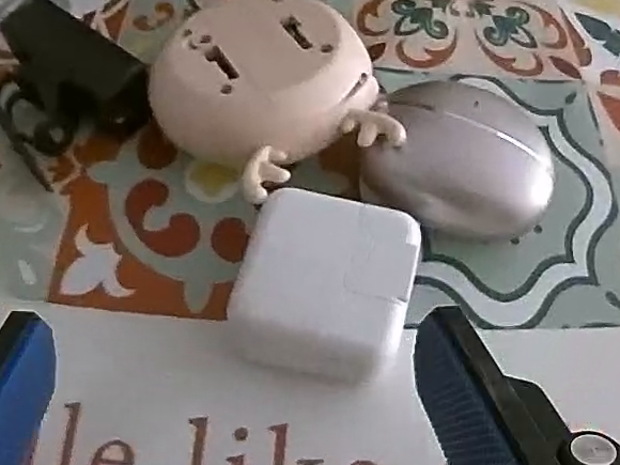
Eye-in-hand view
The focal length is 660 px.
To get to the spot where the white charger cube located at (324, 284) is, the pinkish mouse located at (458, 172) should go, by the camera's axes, 4.2 cm left, 2.7 cm down and 2.1 cm back.
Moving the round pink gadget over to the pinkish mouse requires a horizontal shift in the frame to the right.
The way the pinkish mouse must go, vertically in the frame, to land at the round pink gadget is up.
